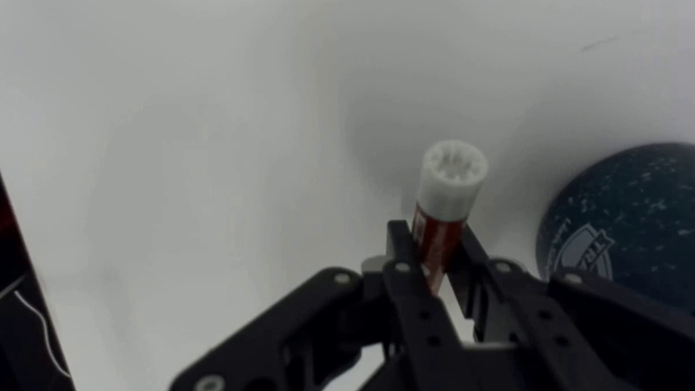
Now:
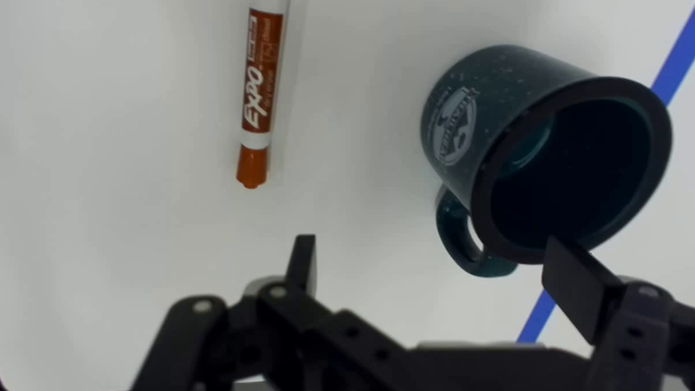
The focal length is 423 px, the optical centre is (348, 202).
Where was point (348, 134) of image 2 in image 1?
hidden
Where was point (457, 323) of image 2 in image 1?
out of view
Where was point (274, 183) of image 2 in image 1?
hidden
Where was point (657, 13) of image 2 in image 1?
out of view
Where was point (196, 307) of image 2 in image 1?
on the gripper
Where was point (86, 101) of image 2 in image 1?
[193, 240]
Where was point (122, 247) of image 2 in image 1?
hidden
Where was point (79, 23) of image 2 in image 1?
[184, 165]
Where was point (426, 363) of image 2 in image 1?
on the gripper
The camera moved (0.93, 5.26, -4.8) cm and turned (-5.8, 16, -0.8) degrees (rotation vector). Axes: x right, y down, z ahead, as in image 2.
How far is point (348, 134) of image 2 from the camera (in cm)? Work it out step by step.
Match in image 1: hidden, so can't triangulate
Depth ≈ 27.6 cm
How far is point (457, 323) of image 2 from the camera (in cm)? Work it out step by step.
Match in image 1: out of view, so can't triangulate
Depth ≈ 40.1 cm
